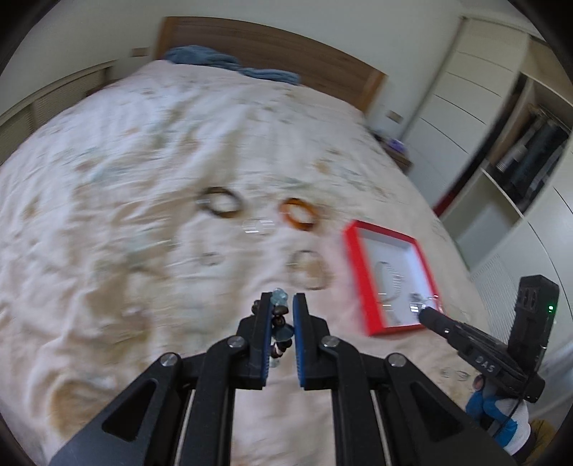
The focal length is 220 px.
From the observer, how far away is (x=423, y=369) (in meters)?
0.275

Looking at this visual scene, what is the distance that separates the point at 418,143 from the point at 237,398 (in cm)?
216.2

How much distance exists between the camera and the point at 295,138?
0.678 metres

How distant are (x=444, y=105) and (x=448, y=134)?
315 millimetres

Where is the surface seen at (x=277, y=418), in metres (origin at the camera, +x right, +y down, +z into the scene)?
(-0.007, 0.186, 0.177)

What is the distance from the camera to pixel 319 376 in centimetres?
6.4

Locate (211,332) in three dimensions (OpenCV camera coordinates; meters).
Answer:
(-0.084, 0.105, 0.232)

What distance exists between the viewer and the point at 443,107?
4.068 feet

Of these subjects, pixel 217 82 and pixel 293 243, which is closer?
pixel 293 243

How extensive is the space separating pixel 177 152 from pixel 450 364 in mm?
736

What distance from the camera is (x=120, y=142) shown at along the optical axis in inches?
15.37

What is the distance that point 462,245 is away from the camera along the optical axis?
5.071ft

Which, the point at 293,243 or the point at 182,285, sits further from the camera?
the point at 293,243

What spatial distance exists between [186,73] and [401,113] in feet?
6.146

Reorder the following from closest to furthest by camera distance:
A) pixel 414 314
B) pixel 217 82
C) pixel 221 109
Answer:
1. pixel 414 314
2. pixel 221 109
3. pixel 217 82

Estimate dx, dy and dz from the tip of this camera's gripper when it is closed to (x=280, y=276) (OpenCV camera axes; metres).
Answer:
(-0.004, 0.016, 0.189)

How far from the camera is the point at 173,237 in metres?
0.297

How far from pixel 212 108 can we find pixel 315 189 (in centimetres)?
52.3

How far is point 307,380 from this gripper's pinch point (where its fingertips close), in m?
0.069

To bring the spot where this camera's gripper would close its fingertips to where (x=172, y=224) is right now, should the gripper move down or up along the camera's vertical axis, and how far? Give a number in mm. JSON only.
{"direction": "up", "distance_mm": 61}

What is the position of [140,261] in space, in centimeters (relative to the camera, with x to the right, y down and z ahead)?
(-18.6, 2.6, 24.2)

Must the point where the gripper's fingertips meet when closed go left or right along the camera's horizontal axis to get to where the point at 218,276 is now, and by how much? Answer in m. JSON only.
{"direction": "left", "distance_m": 0.087}

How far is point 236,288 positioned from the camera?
284mm

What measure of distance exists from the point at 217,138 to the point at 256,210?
239 millimetres

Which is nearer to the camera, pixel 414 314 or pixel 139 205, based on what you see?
pixel 139 205

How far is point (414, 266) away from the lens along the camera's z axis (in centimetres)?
44.1

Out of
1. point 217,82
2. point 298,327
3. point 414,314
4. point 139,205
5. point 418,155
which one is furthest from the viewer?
point 418,155
